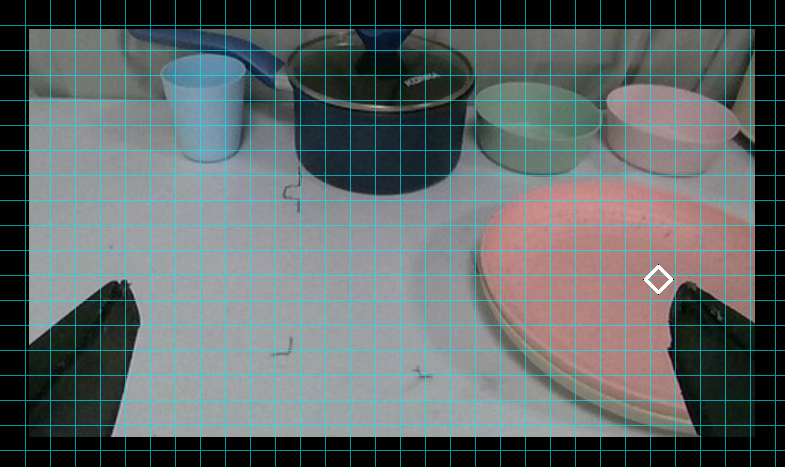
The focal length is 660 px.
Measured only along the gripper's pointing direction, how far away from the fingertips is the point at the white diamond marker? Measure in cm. 28.5 cm
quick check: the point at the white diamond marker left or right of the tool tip right
